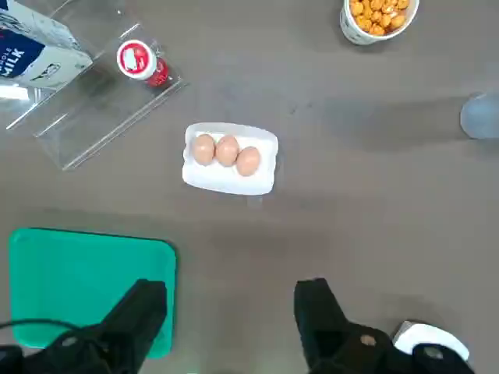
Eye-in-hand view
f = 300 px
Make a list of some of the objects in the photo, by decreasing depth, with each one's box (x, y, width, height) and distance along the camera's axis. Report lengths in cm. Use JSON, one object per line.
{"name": "green plastic tray", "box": [9, 228, 167, 130], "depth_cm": 62.4}
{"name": "white plastic object", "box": [393, 321, 76, 41], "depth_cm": 61.6}
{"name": "white plastic object", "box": [182, 122, 96, 74], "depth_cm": 57.6}
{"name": "clear plastic container", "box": [0, 0, 183, 170], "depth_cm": 57.4}
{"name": "brown egg", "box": [236, 146, 24, 31], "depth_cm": 54.9}
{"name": "brown egg", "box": [215, 135, 24, 32], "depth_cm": 54.5}
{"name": "brown egg", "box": [192, 134, 23, 32], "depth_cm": 54.1}
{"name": "clear plastic container", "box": [461, 93, 38, 46], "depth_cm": 52.0}
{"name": "white snack cup", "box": [340, 0, 79, 45], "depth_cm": 48.8}
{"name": "white plastic object", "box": [116, 40, 41, 40], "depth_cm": 44.3}
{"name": "milk carton", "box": [0, 0, 92, 90], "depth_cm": 36.1}

